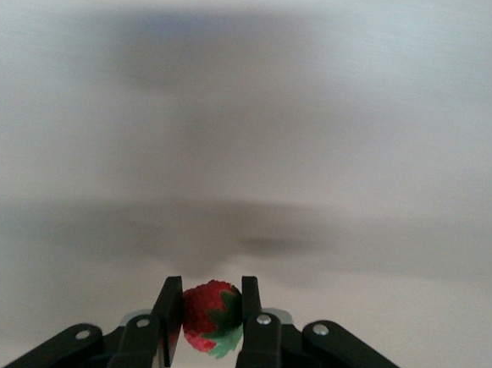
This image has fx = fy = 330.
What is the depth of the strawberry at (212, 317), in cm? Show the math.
Actual size ~ 3.2 cm
Opposite edges: (212, 280), (212, 355)
Size in pixels = 355 - 280 = 75 px
Distance = focal length * actual size / size in pixels = 330 * 3.2 / 75 = 14.1 cm
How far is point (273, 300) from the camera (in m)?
0.208
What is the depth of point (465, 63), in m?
0.144
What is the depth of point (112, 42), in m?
0.159
